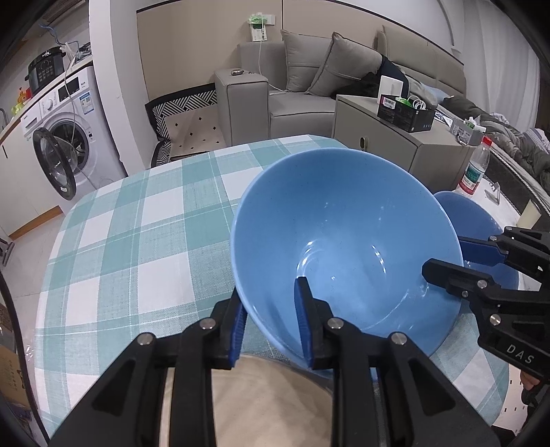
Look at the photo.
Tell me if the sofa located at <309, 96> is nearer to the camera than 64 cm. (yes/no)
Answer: no
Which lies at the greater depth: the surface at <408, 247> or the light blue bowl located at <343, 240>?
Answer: the light blue bowl located at <343, 240>
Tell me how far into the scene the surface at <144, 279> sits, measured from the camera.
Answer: about 22.9 cm
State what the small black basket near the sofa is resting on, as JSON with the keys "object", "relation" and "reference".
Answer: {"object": "black basket", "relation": "on", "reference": "grey cabinet"}
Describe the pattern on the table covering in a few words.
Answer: teal and white checks
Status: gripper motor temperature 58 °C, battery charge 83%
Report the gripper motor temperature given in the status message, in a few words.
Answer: 58 °C
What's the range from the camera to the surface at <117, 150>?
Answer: about 90.9 cm
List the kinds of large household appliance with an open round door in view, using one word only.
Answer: Washer
